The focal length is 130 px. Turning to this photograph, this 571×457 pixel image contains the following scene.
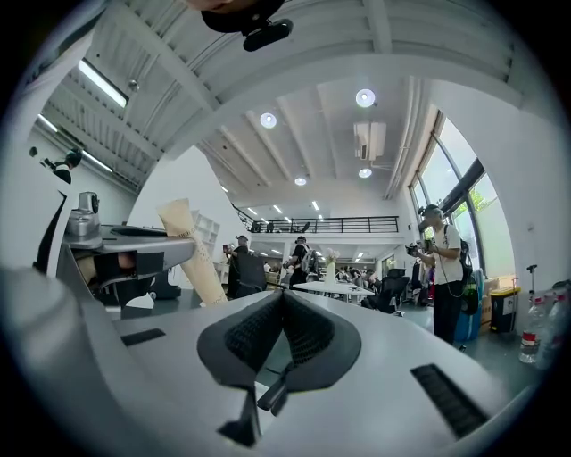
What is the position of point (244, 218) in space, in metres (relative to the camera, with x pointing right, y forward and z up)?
(-2.223, 7.104, 0.449)

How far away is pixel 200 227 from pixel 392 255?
7368 mm

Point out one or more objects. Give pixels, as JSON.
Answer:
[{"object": "toothbrush", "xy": [203, 275]}]

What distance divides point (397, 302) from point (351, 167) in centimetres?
509.5

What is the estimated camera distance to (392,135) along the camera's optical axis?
10.379ft

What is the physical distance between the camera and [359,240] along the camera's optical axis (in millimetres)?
4917

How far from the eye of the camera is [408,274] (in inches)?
144.69

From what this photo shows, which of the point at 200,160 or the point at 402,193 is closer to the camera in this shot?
the point at 200,160

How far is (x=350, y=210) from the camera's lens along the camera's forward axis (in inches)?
213.17

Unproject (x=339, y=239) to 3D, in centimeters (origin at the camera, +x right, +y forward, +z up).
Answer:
(214.4, 517.4, -52.8)

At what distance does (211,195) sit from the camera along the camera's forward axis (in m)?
3.537

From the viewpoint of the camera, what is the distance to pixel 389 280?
1781 millimetres

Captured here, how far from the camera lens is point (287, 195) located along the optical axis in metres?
6.476

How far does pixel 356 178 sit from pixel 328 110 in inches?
131.71

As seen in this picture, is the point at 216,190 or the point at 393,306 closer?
the point at 393,306

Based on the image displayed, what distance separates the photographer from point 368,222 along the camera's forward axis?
200.68 inches

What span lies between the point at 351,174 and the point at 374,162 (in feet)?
3.931

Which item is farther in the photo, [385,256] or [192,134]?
[385,256]
